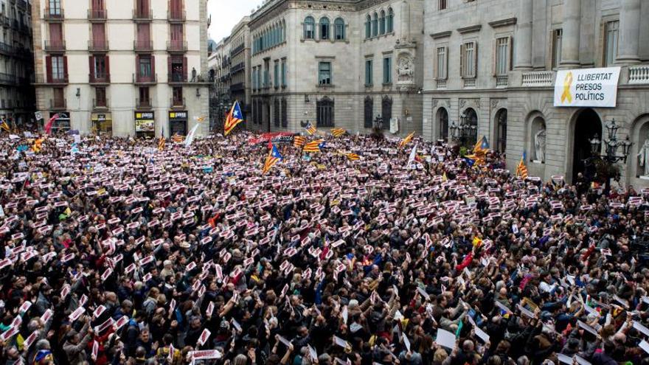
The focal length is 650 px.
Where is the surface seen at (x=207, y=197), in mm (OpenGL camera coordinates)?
(-4195, -529, -23438)

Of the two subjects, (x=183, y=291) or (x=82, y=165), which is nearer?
(x=183, y=291)

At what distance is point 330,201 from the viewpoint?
77.2 feet

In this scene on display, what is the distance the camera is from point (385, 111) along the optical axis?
61156 mm

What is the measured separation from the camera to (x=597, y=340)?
10.9m

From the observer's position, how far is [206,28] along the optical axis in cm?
6231

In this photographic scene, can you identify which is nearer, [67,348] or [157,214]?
[67,348]

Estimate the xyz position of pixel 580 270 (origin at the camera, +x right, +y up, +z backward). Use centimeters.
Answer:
(635, -218, -1622)

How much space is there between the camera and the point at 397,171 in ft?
99.0

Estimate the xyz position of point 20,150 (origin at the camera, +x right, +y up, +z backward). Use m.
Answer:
(-16.01, 1.71, -34.38)

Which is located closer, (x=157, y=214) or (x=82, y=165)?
(x=157, y=214)

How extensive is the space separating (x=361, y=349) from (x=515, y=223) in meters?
10.3

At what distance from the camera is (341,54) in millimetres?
65688

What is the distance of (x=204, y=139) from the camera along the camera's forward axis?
50062mm

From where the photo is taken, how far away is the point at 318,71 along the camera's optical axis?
66188mm

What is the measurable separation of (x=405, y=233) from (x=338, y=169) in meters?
11.9

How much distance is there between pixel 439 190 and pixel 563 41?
13.1 meters

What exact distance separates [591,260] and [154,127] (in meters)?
50.5

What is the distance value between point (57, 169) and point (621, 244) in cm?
2335

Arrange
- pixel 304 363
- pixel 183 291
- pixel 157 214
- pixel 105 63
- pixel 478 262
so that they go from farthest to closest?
pixel 105 63 > pixel 157 214 > pixel 478 262 > pixel 183 291 > pixel 304 363

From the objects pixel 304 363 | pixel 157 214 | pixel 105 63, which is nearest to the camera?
pixel 304 363

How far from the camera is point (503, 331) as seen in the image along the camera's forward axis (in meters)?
11.8

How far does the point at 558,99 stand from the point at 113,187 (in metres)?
21.5
